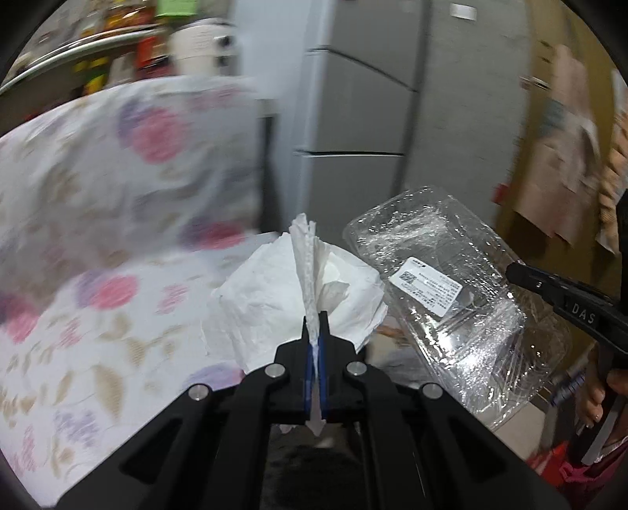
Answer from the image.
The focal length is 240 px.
The range from the camera to the spot at column 341, row 264 is 146mm.
The depth of the spot at column 371, row 159 is 693mm.
Seen from the camera, the spot at column 345, row 405 lies at a depth of 65mm.
The camera's distance to the spot at column 286, row 69 comes out to 458mm.
Comparing the spot at column 414, row 104 with the spot at column 284, row 267, the object at greater depth is the spot at column 414, row 104.
Relative to the camera, the spot at column 308, row 342 sits at a depth of 98mm.
